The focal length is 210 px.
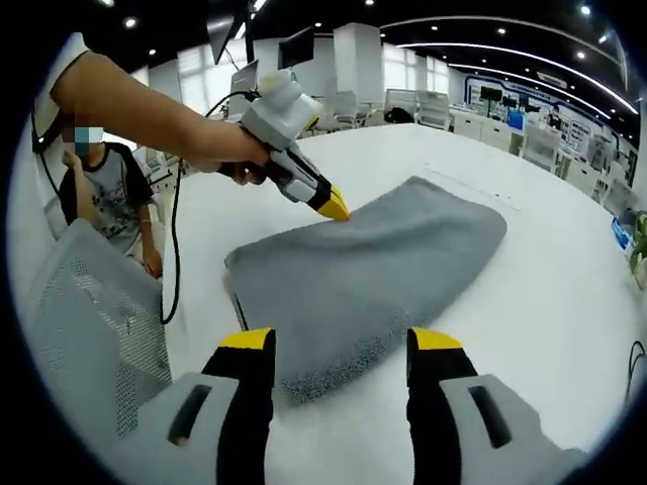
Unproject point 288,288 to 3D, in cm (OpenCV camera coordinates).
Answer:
(-4.3, 5.0, 19.2)

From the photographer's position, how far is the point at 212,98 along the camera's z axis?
313.1cm

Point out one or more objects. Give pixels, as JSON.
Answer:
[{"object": "mesh chair", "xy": [86, 324]}]

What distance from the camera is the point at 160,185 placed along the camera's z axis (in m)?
2.837

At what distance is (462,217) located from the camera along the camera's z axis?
0.249 metres

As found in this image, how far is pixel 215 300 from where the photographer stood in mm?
204

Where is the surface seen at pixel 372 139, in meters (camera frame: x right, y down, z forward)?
(0.133, -0.337, 0.697)

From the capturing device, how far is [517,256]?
0.219 meters

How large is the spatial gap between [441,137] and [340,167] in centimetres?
57.5

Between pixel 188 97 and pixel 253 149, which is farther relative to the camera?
pixel 188 97

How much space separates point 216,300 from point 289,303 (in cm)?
9.6

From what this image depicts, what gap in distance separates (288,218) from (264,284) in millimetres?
146

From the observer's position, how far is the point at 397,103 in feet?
7.994

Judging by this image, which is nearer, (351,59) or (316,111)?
(316,111)

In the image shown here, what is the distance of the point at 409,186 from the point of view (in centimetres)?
33.9

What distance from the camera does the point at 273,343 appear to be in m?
0.094

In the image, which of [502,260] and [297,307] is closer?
[297,307]

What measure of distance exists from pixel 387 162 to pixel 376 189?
0.165 meters
